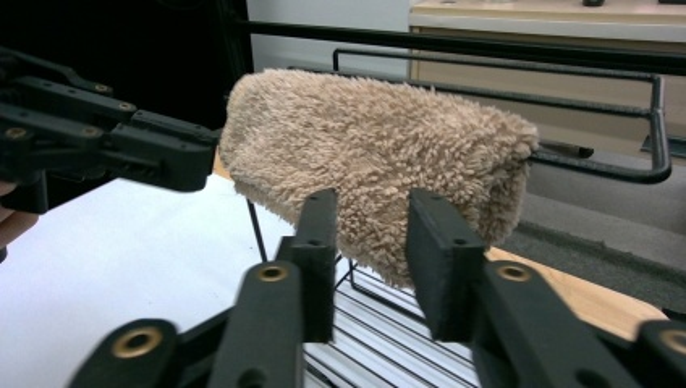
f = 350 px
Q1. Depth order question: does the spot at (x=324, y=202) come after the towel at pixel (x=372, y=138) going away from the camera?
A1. No

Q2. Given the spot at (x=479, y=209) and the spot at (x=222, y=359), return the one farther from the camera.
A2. spot at (x=479, y=209)

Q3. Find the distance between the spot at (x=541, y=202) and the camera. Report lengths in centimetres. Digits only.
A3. 146.5

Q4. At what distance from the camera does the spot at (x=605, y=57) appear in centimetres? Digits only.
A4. 77.1

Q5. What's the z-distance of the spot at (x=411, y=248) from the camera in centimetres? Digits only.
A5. 9.2

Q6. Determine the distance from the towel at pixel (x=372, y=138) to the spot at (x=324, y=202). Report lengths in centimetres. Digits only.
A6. 4.4

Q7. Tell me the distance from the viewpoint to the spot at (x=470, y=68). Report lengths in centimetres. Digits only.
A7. 128.8

